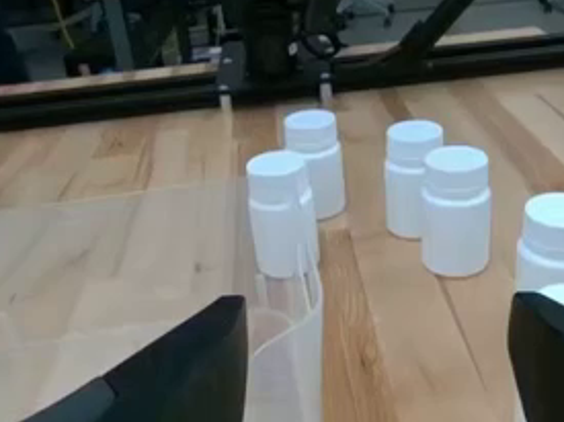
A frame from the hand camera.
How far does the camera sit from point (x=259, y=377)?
245 millimetres

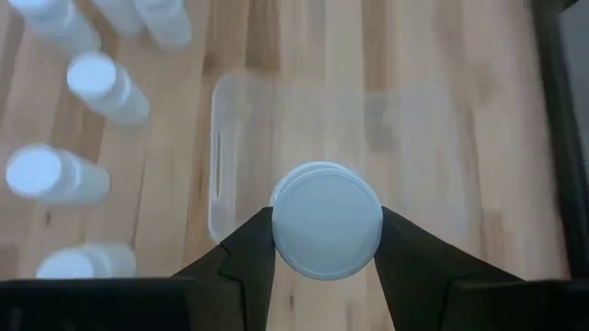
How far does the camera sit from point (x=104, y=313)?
36 millimetres

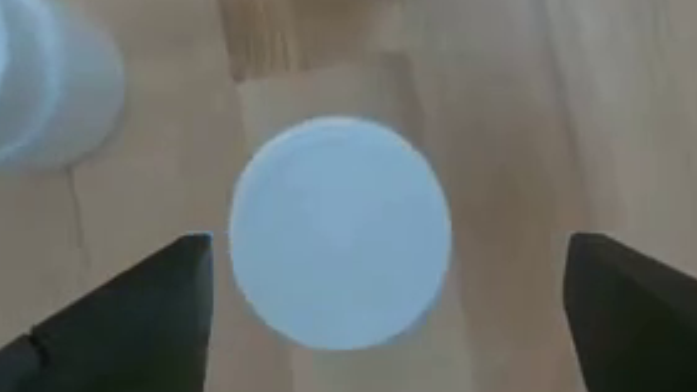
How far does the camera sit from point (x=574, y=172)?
200 millimetres

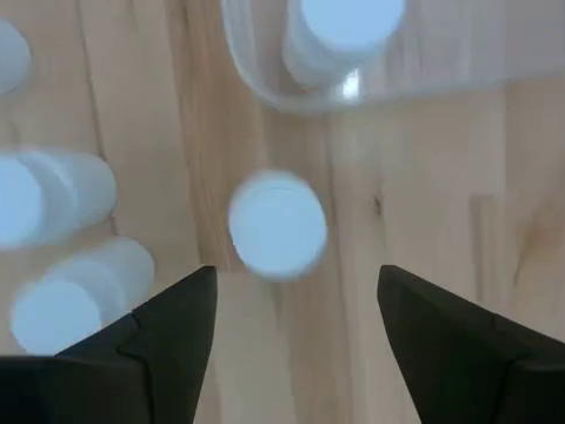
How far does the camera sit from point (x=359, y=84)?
207 millimetres

